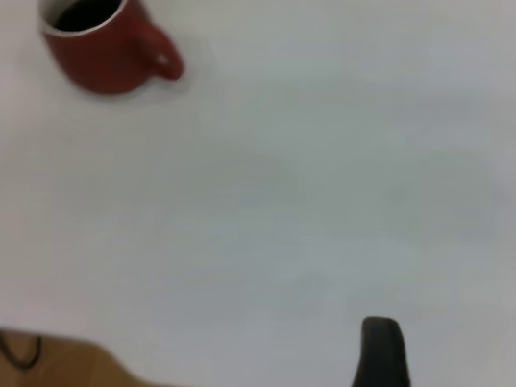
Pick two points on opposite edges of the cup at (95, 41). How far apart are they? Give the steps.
True size ≈ 9.3 cm
Opposite edges: (61, 66), (144, 6)
Size in pixels = √((144 - 61)² + (66 - 6)²) = 102 px
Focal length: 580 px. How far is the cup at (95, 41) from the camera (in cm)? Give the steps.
Distance = focal length × true size / size in pixels = 580 × 9.3 / 102 = 52.9 cm
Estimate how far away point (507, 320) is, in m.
0.473
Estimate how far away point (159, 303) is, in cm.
48.3
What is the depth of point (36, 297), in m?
0.487
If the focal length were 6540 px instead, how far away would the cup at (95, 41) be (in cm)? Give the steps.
Distance = focal length × true size / size in pixels = 6540 × 9.3 / 102 = 596.3 cm
